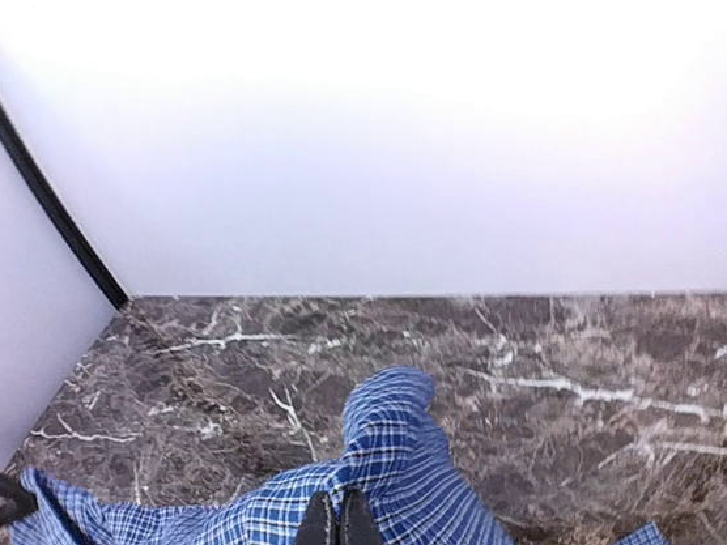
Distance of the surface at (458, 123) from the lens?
42.6 cm

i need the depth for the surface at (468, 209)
48.7 cm

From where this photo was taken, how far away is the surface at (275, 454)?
45.7 cm

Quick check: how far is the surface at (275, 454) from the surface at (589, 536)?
32.9 cm

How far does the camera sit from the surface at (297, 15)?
39.8 cm

